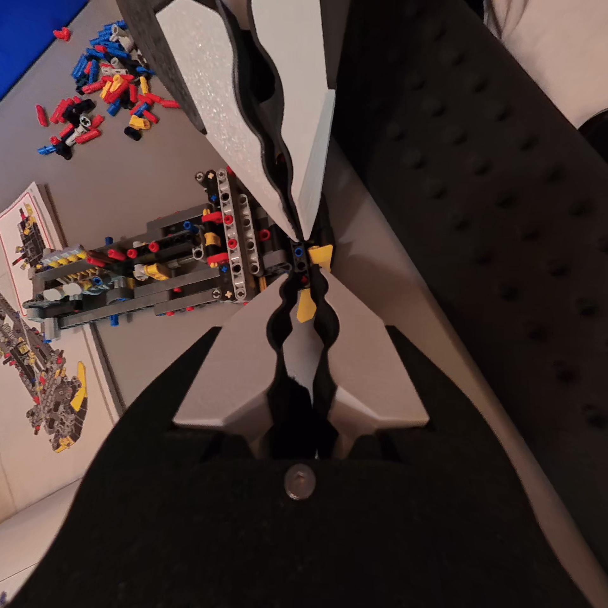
Measure the straight-line distance from the surface at x=362, y=328 to the surface at x=132, y=347. Tell me briefly.
Around 7.3 in.
Measure the straight-line distance from the surface at x=177, y=458 to the surface at x=44, y=110. Tell me briefly.
Around 14.7 in.
Measure the straight-line distance from the surface at x=533, y=42 to the surface at x=603, y=588. Tell me briefly.
Around 11.2 in.
